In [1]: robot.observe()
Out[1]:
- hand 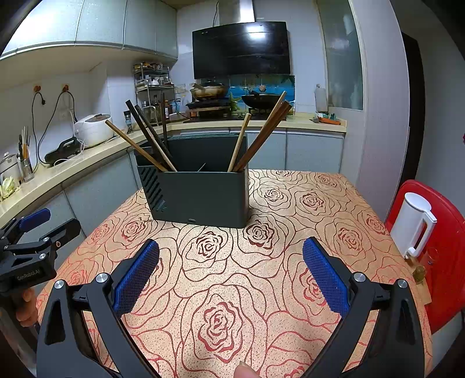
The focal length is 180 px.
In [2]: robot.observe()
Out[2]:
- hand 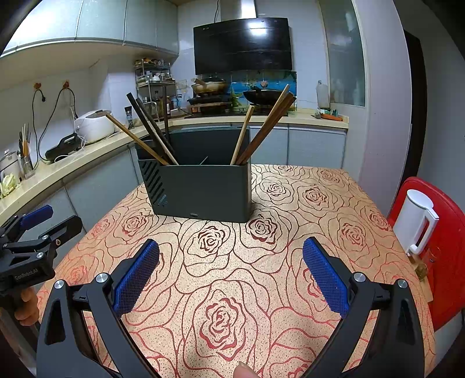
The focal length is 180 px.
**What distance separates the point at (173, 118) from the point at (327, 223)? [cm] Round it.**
147

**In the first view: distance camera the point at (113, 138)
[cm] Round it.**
101

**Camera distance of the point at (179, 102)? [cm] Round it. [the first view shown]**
154

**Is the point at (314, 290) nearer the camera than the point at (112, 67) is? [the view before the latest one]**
yep

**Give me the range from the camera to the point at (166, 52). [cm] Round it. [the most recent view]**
119

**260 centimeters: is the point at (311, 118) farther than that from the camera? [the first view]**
nope

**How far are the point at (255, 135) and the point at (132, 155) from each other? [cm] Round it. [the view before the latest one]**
74

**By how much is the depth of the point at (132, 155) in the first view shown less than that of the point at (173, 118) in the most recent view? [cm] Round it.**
54

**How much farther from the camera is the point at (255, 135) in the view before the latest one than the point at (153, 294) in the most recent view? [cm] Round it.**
88

